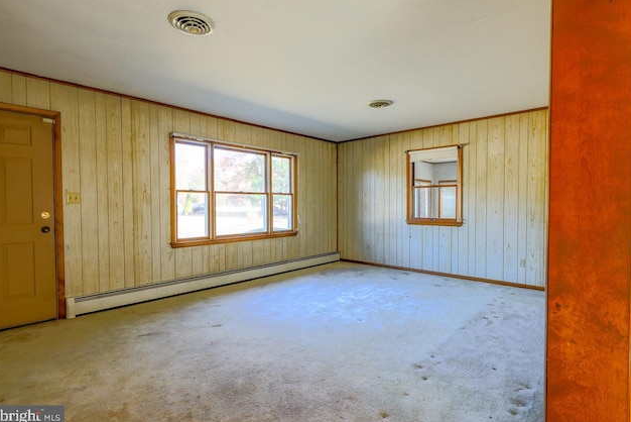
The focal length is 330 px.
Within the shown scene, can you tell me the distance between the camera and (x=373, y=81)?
3464 millimetres

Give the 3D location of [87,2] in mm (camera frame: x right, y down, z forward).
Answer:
(-1454, -1325, 2120)

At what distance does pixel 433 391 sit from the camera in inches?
81.7

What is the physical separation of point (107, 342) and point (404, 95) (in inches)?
154

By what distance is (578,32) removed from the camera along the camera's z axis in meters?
1.20

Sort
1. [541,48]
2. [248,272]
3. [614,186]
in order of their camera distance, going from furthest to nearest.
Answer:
[248,272] → [541,48] → [614,186]

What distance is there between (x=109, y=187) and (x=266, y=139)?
2441 millimetres

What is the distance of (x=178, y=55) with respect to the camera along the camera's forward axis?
285 centimetres

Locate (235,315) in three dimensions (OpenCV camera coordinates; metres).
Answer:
(-0.85, 1.10, 3.50)

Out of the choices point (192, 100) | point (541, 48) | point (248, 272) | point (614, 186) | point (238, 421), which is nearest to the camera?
point (614, 186)

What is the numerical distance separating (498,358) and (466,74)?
2.59 m

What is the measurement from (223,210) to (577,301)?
4389mm

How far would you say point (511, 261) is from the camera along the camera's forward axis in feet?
15.4

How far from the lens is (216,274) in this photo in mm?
4743

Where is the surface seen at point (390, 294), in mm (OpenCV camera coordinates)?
(975, 1081, 4290)

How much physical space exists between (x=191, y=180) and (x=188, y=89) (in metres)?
1.29

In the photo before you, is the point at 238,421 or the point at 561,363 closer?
the point at 561,363

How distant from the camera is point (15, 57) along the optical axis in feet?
9.42

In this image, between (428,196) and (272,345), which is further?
(428,196)

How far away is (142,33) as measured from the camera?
2.50 metres

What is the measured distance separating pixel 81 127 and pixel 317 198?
3.83m

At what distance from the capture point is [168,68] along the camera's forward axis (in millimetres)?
3118

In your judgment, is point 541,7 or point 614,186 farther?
point 541,7
